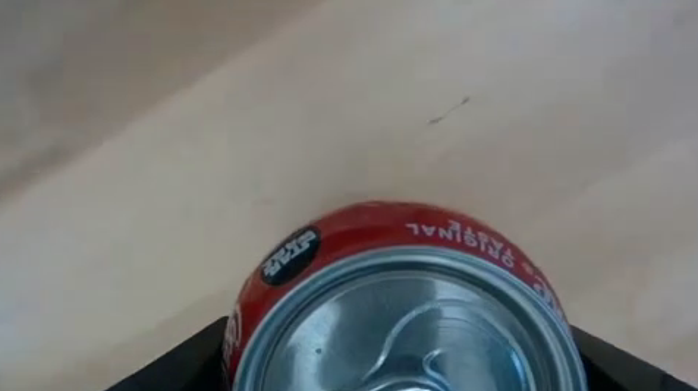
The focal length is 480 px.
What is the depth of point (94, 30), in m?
0.227
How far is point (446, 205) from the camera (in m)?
0.235
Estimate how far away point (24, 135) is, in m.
0.240
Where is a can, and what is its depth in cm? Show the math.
Position in the image: (403, 365)
Edges: (223, 357), (578, 357)
Size in the image = 578 - 223 = 355 px
Real size ~ 5.7 cm
Distance = focal length * real size / size in the image = 480 * 5.7 / 355 = 7.7 cm
